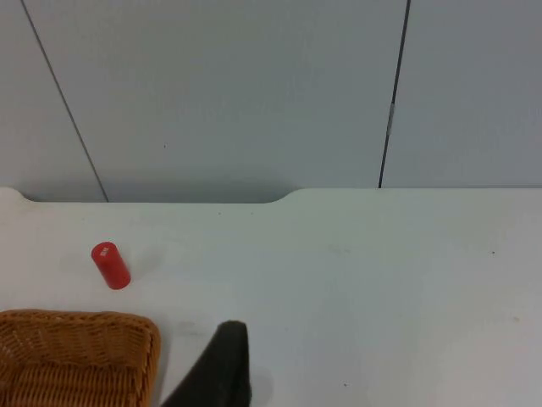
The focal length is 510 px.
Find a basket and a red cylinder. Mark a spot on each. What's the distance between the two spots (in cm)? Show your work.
Basket: at (63, 359), depth ≈ 55.4 cm
Red cylinder: at (106, 256), depth ≈ 57.8 cm
Gap in the image plane ≈ 11.5 cm
Depth gap = 57.8 - 55.4 = 2.4 cm
Straight-line distance = √(gap in the image plane² + depth gap²) = √(11.5² + 2.4²) = 11.7 cm
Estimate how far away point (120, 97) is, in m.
0.618
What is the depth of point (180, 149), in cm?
67.8
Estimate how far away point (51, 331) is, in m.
0.544
